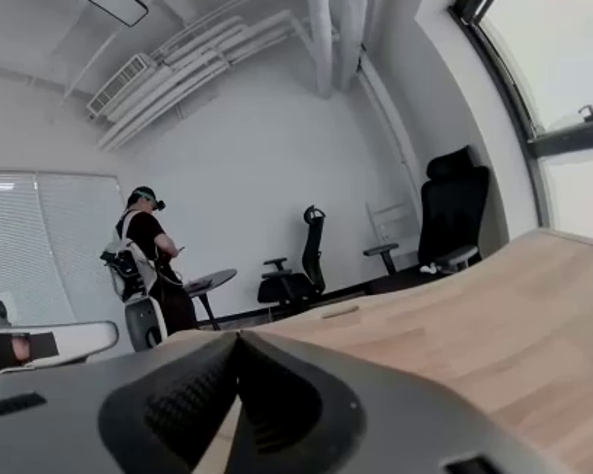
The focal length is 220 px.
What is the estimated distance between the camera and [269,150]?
2.28 meters

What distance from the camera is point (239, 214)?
2.38 metres

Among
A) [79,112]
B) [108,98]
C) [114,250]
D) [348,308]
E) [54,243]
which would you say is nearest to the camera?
[348,308]

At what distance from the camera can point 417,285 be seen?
4.102 ft

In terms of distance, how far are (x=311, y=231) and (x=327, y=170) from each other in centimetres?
65.8

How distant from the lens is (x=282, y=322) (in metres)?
0.71

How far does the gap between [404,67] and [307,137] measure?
1117 mm

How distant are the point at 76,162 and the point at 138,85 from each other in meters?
1.20

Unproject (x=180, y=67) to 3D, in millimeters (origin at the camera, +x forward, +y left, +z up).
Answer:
(1709, 1098, 1778)

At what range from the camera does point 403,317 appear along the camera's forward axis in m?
0.52

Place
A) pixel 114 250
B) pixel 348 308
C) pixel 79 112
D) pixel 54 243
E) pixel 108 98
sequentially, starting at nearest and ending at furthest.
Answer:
pixel 348 308 → pixel 114 250 → pixel 54 243 → pixel 108 98 → pixel 79 112

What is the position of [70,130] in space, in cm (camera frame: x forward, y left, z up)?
(160.3, 265.4, 132.4)

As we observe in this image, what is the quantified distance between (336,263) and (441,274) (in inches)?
45.08

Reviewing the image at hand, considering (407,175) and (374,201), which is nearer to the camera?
(407,175)

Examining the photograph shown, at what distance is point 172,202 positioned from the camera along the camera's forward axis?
2.43 metres

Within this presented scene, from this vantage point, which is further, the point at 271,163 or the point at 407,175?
the point at 271,163

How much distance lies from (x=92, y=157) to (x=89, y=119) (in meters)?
0.61

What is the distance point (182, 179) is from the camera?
2.40 metres

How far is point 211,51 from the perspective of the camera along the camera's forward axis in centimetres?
166.5

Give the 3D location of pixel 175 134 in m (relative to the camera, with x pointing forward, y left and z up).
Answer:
(2.352, 1.494, 1.328)

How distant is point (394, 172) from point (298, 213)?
1.05m

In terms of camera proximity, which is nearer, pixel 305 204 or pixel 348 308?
pixel 348 308

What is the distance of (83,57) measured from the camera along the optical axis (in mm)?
1227
